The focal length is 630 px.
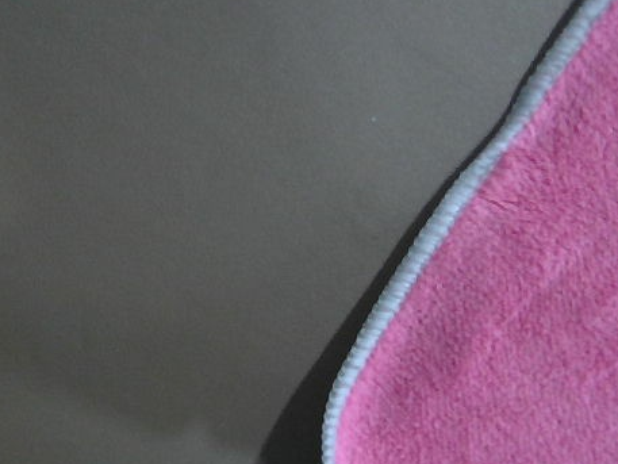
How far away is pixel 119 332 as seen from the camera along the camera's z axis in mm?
168

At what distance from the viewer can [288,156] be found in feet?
0.555

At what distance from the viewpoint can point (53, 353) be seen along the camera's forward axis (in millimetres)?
166

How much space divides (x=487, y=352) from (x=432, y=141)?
60mm

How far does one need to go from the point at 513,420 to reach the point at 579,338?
2.9 cm

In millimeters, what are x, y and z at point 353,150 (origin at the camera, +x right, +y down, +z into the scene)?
(12, -22, 171)

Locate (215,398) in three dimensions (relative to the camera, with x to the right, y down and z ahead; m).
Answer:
(-0.025, 0.045, 0.171)

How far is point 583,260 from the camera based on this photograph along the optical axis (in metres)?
0.174

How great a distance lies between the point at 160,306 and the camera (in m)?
0.168

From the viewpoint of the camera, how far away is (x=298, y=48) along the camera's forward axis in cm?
16.8

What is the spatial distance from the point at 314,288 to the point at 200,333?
0.108 ft

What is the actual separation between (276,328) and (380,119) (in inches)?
2.49

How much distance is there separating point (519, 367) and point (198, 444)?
0.091 m

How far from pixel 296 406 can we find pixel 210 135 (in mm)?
77

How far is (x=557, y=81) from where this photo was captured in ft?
0.562

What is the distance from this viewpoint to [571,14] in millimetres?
174

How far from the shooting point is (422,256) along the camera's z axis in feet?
0.559

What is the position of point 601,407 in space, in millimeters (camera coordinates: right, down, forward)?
(81, 49, 177)
